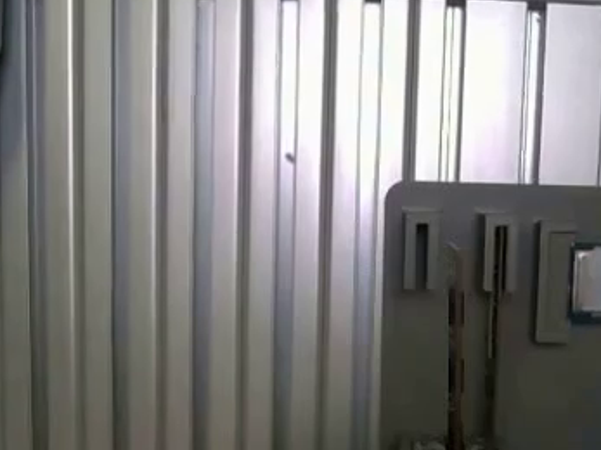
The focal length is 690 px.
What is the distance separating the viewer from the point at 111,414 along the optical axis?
34.8 cm

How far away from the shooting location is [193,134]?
0.343 meters

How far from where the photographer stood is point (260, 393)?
0.342 meters

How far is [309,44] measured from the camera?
1.100ft

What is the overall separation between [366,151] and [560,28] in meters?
0.111

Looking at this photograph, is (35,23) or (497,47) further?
(35,23)

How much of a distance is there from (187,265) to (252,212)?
0.134ft

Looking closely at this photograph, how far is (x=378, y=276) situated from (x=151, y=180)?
4.67 inches

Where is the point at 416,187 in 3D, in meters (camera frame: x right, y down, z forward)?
(0.056, -0.018, 0.324)

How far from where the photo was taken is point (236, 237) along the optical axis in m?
0.341

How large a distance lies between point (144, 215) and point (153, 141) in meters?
0.036

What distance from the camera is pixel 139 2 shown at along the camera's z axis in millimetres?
343

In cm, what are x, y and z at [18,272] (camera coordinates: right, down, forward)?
(-13.5, 2.4, 35.3)

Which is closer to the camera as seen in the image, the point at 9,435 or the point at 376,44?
the point at 376,44

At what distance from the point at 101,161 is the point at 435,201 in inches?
6.35

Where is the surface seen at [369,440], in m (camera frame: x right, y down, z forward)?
(0.035, 0.108, 0.336)

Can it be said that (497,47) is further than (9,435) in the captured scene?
No

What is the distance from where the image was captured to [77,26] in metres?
0.347

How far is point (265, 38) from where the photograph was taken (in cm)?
33.7

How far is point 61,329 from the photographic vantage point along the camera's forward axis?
0.351m

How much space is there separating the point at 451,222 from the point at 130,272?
6.20 inches
